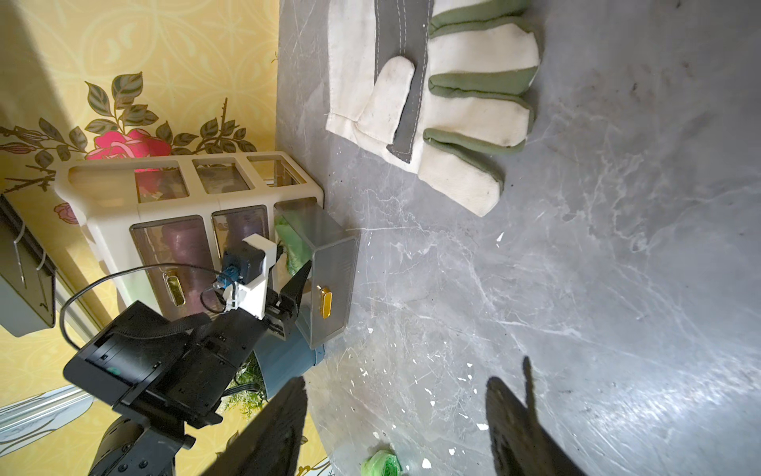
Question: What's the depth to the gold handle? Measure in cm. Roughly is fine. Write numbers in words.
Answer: Thirty-seven centimetres

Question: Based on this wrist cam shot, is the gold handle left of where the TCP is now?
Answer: Yep

